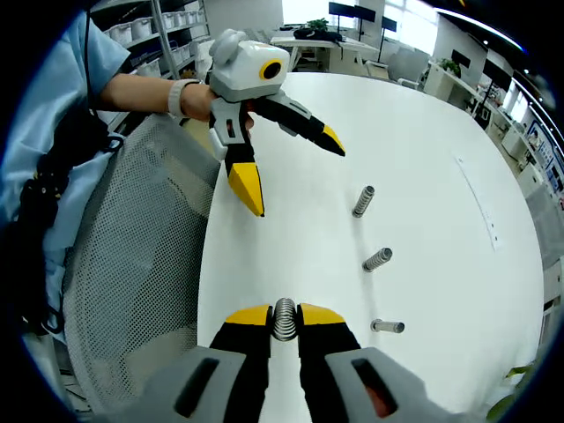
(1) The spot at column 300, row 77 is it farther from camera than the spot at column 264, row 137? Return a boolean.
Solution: true
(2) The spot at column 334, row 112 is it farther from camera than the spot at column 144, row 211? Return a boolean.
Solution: true
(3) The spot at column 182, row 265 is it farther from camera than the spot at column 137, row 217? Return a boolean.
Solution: true
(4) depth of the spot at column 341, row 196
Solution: 28.0 cm
